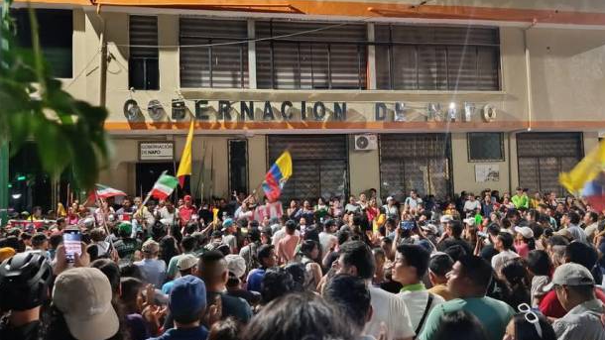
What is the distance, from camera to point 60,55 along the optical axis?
1695 centimetres

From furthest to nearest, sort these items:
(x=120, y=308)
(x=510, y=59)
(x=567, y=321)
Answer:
(x=510, y=59) → (x=567, y=321) → (x=120, y=308)

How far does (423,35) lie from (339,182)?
6.15 meters

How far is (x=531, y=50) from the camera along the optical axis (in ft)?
66.6

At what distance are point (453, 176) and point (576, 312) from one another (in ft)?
55.6

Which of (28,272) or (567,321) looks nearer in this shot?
(28,272)

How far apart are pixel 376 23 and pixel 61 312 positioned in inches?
707

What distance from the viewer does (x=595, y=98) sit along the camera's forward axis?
20.8m

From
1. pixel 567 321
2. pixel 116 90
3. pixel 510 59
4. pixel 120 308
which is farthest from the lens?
pixel 510 59

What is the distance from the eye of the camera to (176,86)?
17.2 meters

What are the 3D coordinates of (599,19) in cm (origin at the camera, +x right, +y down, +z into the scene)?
(1081, -549, 1988)

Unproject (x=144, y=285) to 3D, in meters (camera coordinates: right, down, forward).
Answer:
(-1.29, 0.95, 4.46)

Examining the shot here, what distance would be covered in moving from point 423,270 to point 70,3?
50.2 feet

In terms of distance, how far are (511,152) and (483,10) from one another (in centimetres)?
537

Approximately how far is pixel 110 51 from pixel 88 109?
55.5 feet

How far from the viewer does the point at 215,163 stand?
59.9 ft

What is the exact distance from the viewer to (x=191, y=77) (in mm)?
17630

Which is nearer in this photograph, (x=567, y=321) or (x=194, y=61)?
(x=567, y=321)

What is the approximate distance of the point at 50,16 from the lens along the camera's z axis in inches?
670

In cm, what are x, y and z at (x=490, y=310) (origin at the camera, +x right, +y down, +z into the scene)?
(125, 94, 366)

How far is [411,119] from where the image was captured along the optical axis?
18.8 metres

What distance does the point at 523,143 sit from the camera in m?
21.0

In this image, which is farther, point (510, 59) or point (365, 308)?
point (510, 59)
